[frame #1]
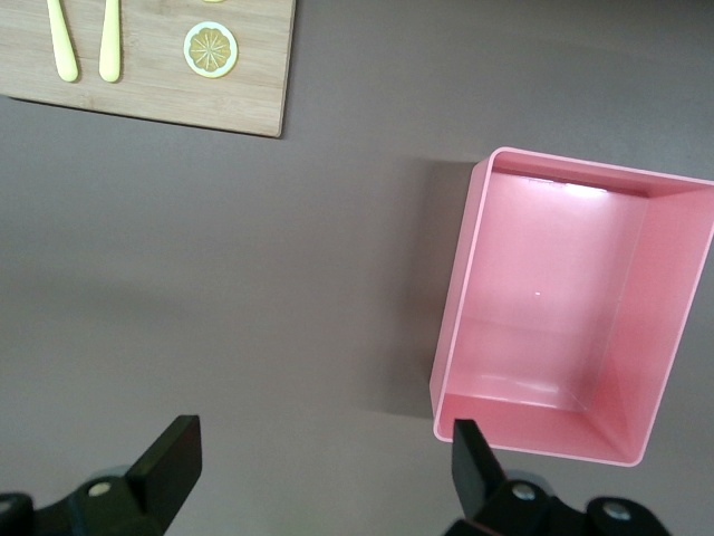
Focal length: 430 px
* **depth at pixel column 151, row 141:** 0.52 metres
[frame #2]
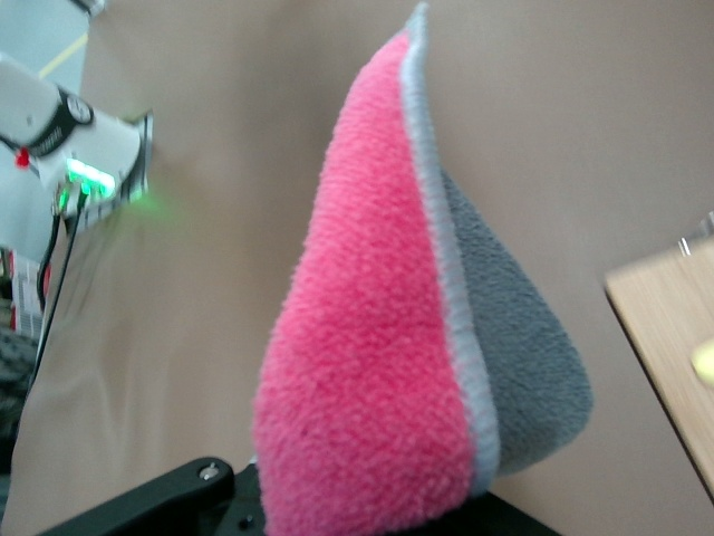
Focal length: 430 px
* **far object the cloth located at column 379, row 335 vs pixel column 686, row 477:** pixel column 686, row 477
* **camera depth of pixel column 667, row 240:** 0.36 metres
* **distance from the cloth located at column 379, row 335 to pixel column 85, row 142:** 0.83 metres
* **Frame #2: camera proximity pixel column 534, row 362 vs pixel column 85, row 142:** pixel column 534, row 362
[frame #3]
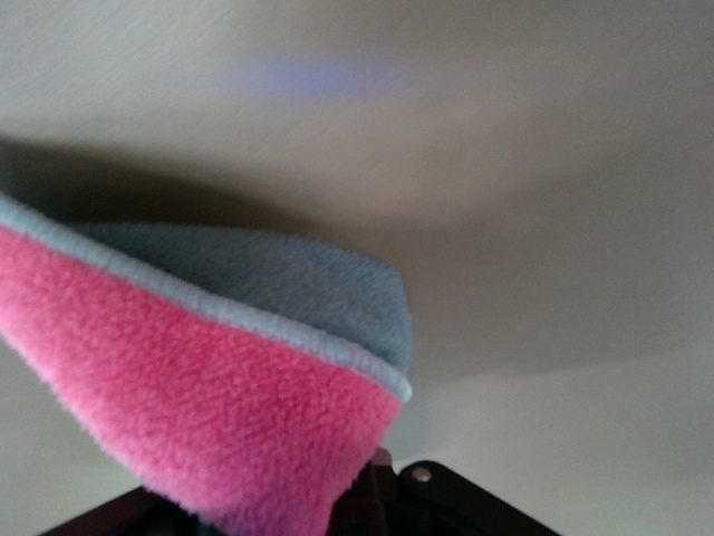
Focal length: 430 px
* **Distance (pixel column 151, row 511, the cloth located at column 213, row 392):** 0.03 metres
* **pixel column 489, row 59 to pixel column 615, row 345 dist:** 0.11 metres
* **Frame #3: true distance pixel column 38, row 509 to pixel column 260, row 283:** 0.21 metres
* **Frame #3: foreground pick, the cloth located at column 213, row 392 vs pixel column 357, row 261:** the cloth located at column 213, row 392
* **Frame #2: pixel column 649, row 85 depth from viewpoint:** 0.41 metres
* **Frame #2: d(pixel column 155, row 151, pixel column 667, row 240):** 0.78 metres
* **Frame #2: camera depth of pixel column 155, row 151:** 0.78 metres
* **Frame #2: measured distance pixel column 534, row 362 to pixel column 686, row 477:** 0.32 metres
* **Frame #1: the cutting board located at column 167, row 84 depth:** 0.49 metres
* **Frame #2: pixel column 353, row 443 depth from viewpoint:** 0.07 metres
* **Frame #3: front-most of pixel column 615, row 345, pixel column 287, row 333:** pixel column 287, row 333
